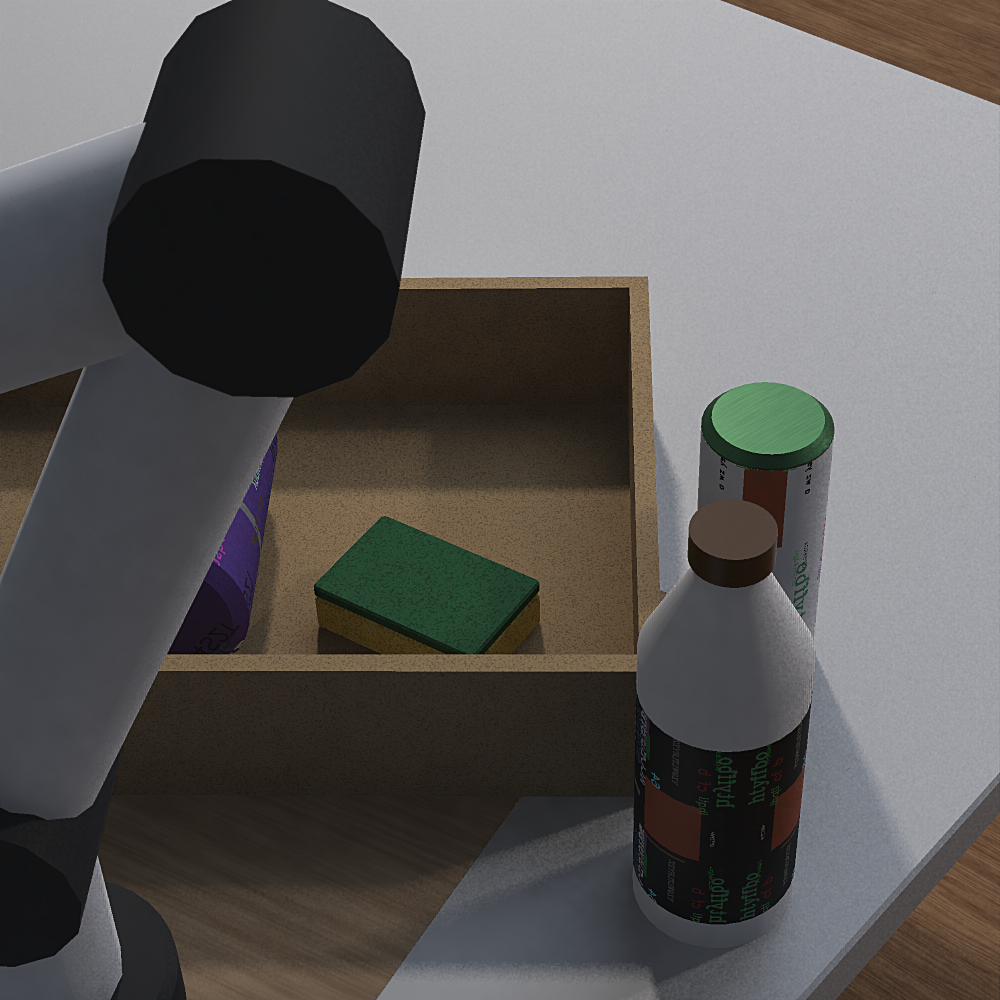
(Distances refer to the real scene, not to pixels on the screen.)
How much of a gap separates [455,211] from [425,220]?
0.019m

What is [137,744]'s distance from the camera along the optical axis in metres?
0.865

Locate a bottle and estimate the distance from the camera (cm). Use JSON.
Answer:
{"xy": [721, 737], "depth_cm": 73.9}

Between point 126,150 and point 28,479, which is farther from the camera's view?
point 28,479

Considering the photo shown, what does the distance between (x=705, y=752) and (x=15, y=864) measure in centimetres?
23.9

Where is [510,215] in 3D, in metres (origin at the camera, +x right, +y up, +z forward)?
(0.006, 0.160, 1.193)

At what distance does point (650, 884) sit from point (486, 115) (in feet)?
1.957

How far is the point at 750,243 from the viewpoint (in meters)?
1.167

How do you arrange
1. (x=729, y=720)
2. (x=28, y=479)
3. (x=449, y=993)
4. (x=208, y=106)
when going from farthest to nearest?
1. (x=28, y=479)
2. (x=449, y=993)
3. (x=729, y=720)
4. (x=208, y=106)

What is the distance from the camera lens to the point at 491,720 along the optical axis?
0.849 meters

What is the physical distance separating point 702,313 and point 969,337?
0.454ft

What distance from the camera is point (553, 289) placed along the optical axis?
3.331ft

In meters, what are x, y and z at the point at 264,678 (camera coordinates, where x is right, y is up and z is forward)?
(-0.093, -0.070, 0.836)

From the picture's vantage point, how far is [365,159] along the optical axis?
1.682ft

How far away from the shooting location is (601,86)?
1.293 metres

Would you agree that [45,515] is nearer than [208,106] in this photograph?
No

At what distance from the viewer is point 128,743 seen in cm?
86.4

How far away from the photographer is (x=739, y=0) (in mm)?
2597
